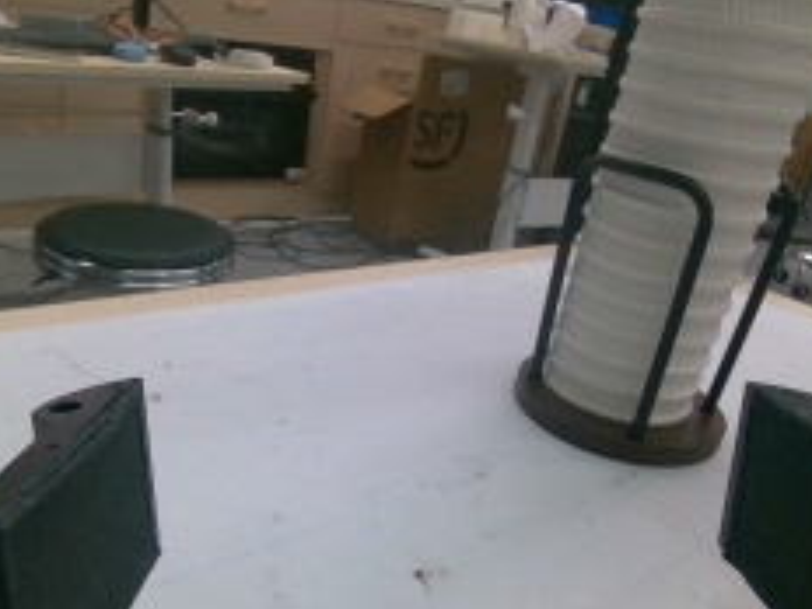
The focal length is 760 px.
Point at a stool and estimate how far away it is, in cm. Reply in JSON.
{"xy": [131, 243], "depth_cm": 117.4}
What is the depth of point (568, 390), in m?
0.375
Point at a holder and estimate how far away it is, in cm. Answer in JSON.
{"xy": [621, 439], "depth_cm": 35.5}
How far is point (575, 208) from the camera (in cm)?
35.4
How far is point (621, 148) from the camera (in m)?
0.330
